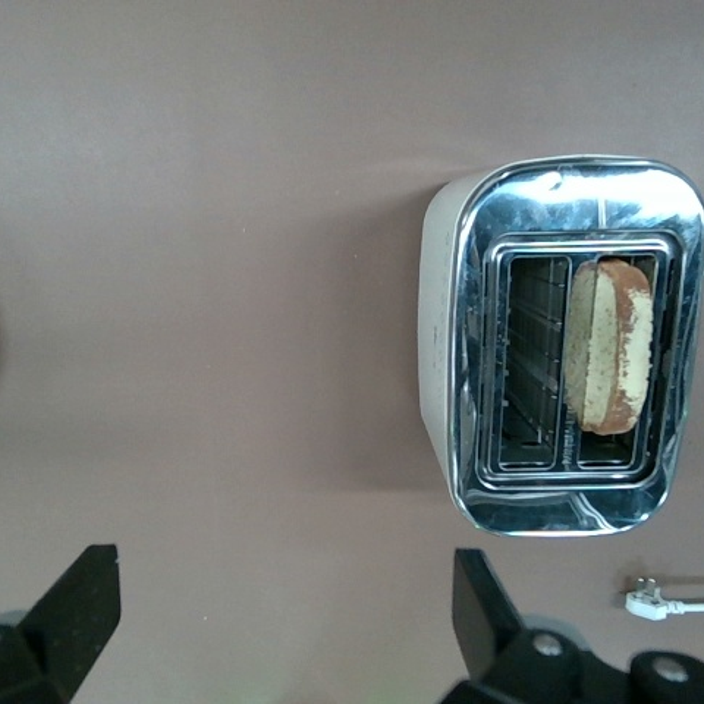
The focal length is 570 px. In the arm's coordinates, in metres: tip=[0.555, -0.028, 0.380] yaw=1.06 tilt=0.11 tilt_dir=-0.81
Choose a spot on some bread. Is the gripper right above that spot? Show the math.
Bread: at (610, 323)
Going straight down, the gripper lands at: (327, 327)
Gap right in the picture ~ 0.165 m
Gap up in the picture ~ 0.040 m
Picture right, in the arm's axes = (cos(yaw), sin(yaw)) = (cos(1.06), sin(1.06)) = (0.489, 0.872)
Picture up, in the arm's axes = (-sin(yaw), cos(yaw)) = (-0.872, 0.489)
Move = gap right * picture right + gap up * picture up = 0.165 * (0.489, 0.872) + 0.040 * (-0.872, 0.489) = (0.046, 0.163) m
Target = tip + move = (0.555, -0.028) + (0.046, 0.163) = (0.601, 0.135) m
Distance to move = sqrt(0.046**2 + 0.163**2) = 0.169 m
Lined up (within 0.02 m)? 0.169 >= 0.02, so no
